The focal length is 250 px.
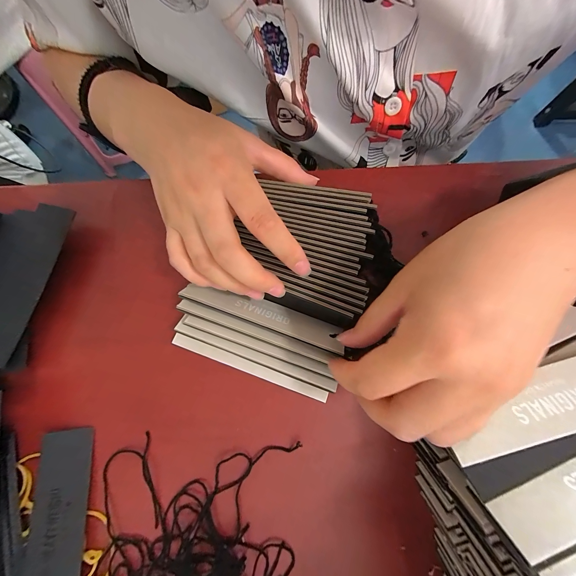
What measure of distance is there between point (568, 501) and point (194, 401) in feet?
0.719

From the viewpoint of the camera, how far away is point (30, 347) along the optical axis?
183 millimetres

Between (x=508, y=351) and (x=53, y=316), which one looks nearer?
(x=508, y=351)

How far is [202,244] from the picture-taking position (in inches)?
5.87

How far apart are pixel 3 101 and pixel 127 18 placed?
6.510 ft

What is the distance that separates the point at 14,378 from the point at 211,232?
0.610ft

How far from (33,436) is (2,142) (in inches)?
28.01

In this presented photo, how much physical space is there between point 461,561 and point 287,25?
0.359m

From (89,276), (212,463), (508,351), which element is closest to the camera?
(508,351)

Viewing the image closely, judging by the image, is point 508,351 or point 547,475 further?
point 547,475

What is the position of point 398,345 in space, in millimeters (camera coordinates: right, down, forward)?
(48, 25, 108)

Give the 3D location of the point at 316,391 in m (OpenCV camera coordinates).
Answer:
(0.021, 0.077, 0.182)

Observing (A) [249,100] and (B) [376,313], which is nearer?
(B) [376,313]

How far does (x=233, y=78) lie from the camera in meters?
0.198

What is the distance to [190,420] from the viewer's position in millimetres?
189

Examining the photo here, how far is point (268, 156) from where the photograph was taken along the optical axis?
0.180m

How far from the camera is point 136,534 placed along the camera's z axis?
0.170m

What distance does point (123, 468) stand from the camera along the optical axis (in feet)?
0.581

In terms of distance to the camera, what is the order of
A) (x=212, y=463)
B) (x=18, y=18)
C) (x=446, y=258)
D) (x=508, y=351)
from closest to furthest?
(x=508, y=351) → (x=446, y=258) → (x=212, y=463) → (x=18, y=18)

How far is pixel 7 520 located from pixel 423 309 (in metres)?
0.288

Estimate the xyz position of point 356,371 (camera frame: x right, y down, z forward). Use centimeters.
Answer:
(3.4, 4.3, 12.4)

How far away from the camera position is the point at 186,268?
0.528 ft

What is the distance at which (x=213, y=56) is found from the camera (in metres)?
0.187
